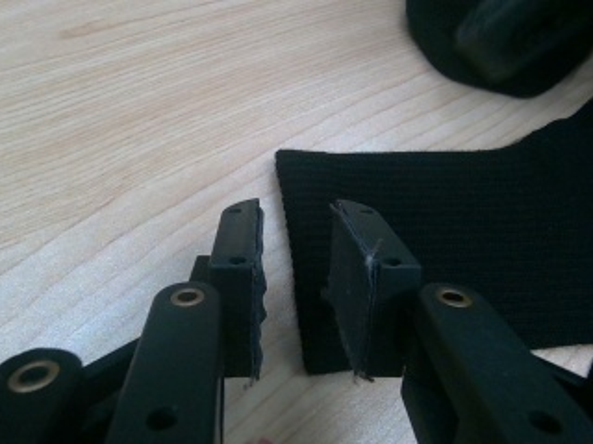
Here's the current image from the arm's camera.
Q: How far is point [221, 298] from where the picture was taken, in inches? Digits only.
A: 2.8
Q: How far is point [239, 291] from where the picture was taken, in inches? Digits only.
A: 3.0
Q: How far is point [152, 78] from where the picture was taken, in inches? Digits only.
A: 6.4
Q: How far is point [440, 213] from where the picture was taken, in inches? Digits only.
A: 5.6
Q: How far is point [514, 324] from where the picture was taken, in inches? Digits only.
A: 4.8
